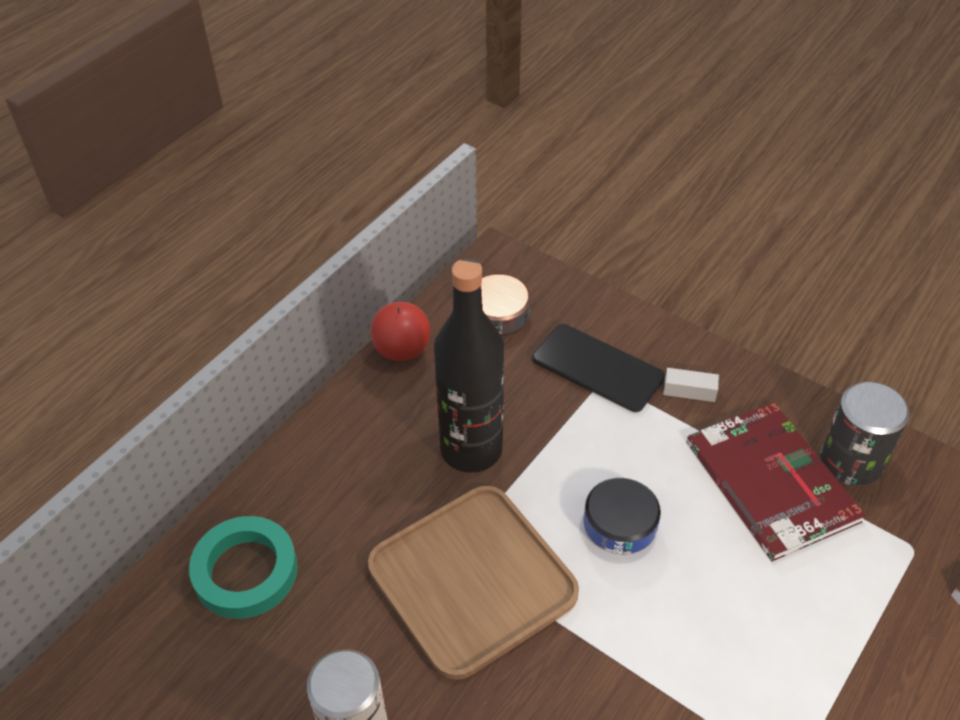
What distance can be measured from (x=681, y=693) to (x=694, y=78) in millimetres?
2150

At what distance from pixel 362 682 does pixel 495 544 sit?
10.76 inches

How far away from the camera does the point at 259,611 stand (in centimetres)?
113.4

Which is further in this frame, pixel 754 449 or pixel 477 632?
pixel 754 449

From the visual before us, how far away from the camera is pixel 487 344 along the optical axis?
1110 mm

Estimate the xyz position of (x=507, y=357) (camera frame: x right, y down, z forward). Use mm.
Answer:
(36, -3, 1375)

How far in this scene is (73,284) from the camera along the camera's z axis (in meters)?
2.379

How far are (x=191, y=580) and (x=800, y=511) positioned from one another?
0.682 metres

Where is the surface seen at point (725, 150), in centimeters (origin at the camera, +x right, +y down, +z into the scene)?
(62.2, -53.1, 267.2)

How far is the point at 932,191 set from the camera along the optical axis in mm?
2562

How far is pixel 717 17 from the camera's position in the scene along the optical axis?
3075mm

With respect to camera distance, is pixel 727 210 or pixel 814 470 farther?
pixel 727 210

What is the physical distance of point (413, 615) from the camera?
1.131 m

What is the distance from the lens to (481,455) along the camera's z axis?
1234mm

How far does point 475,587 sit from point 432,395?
279 millimetres

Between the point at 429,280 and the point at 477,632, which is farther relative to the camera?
the point at 429,280

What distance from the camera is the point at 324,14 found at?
3.105m
